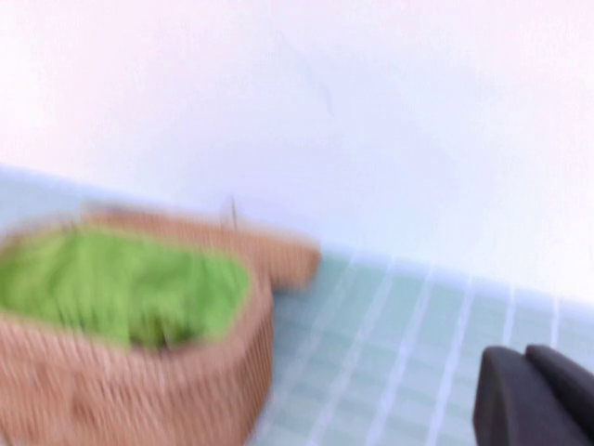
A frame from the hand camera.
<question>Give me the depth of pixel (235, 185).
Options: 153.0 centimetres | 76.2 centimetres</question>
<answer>76.2 centimetres</answer>
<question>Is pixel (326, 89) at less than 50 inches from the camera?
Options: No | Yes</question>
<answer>Yes</answer>
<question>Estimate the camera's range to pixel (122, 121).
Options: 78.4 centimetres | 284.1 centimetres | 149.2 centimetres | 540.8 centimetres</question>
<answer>78.4 centimetres</answer>
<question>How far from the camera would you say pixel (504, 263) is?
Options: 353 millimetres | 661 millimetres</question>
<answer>661 millimetres</answer>
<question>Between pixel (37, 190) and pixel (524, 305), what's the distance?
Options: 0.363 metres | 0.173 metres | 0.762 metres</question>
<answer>0.762 metres</answer>
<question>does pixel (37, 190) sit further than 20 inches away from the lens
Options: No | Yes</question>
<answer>Yes</answer>
